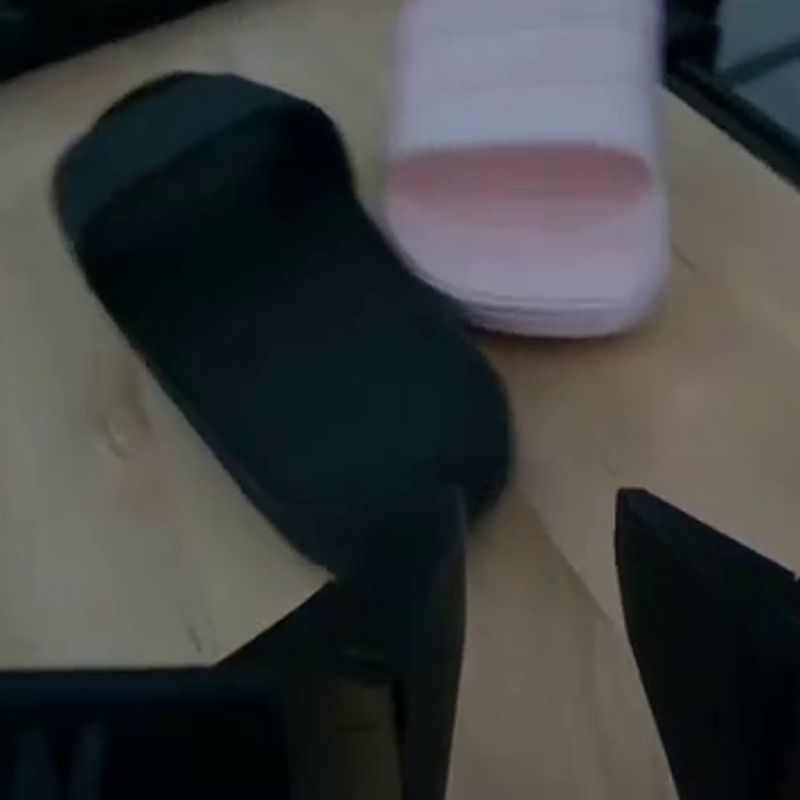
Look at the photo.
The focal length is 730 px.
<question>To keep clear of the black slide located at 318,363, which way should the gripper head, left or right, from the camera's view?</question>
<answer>Right.</answer>
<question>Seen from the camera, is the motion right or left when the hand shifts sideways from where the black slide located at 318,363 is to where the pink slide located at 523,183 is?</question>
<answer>Right.</answer>
